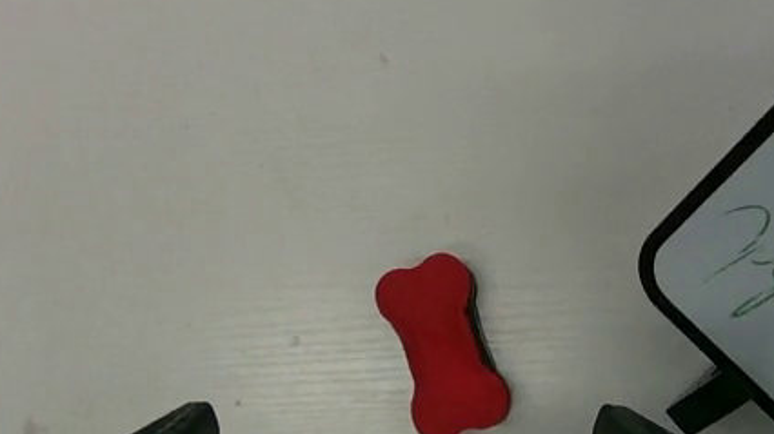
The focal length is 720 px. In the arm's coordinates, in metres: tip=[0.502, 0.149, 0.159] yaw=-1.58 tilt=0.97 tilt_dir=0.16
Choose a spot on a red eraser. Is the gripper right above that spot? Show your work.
Red eraser: at (427, 298)
Spot straight below the gripper: (478, 394)
Error right in the picture ~ -0.019 m
Error up in the picture ~ 0.038 m
Picture right, in the arm's axes = (cos(yaw), sin(yaw)) = (cos(-1.58), sin(-1.58)) = (-0.009, -1.000)
Picture up, in the arm's axes = (-sin(yaw), cos(yaw)) = (1.000, -0.009)
Move = error right * picture right + error up * picture up = -0.019 * (-0.009, -1.000) + 0.038 * (1.000, -0.009) = (0.038, 0.019) m
New position = tip + move = (0.502, 0.149) + (0.038, 0.019) = (0.540, 0.168) m
Distance to move = sqrt(0.038**2 + 0.019**2) = 0.042 m
Lined up (within 0.02 m)? 0.042 >= 0.02, so no
